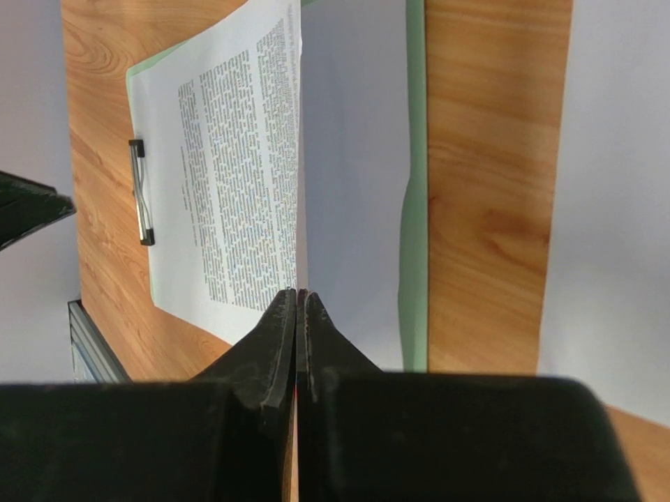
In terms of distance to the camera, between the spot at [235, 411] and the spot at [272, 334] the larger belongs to the spot at [272, 334].
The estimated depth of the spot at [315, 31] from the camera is 22.1 cm.
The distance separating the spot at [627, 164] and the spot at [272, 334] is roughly 12.0 cm.
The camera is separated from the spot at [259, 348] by 9.3 cm.
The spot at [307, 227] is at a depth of 25.1 cm.
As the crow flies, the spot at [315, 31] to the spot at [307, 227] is 10.1 cm.
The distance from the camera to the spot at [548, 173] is 16.0 cm.
